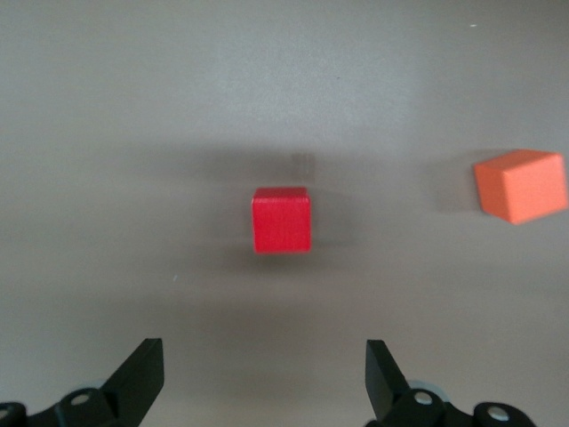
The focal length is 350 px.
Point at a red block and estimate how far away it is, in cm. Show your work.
Location: (281, 209)
Endpoints: (252, 221), (310, 219)
Size in pixels = √((310 - 252)² + (221 - 219)²) = 58 px
Actual size ≈ 4.9 cm
Depth = focal length × actual size / size in pixels = 350 × 4.9 / 58 = 29.6 cm
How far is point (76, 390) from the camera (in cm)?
10.5
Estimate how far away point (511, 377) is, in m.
0.398
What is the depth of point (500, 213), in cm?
31.4
